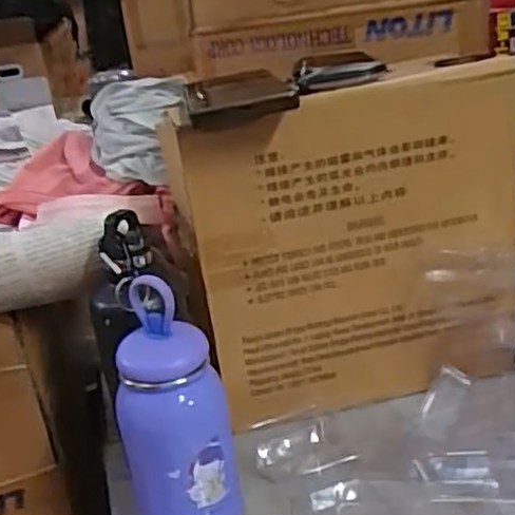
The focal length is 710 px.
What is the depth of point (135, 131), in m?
0.66
